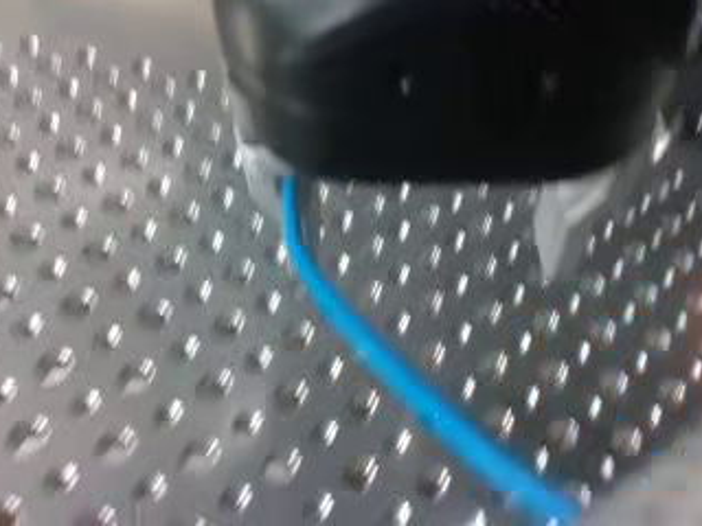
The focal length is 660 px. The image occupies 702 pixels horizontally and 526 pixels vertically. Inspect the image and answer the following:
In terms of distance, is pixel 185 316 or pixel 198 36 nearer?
pixel 185 316

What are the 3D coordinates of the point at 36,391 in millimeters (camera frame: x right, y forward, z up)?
(-80, 174, -33)

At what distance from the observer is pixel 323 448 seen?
177 millimetres

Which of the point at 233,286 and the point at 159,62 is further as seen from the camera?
the point at 159,62

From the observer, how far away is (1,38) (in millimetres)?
274

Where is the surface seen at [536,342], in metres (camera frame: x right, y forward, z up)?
(0.061, 0.216, -0.026)

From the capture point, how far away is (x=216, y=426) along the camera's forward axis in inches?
6.92

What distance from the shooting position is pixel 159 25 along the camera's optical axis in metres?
0.303

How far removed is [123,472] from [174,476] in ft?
0.039

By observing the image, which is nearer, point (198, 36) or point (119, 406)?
point (119, 406)

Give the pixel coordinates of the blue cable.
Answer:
(398, 371)

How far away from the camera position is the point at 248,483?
0.166 meters

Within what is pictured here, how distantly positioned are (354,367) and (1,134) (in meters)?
0.147

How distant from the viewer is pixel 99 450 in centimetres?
16.6

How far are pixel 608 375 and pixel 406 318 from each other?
6.8 centimetres

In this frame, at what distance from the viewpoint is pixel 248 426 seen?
6.96 inches

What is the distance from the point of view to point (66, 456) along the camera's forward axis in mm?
164

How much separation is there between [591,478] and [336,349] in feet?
0.268
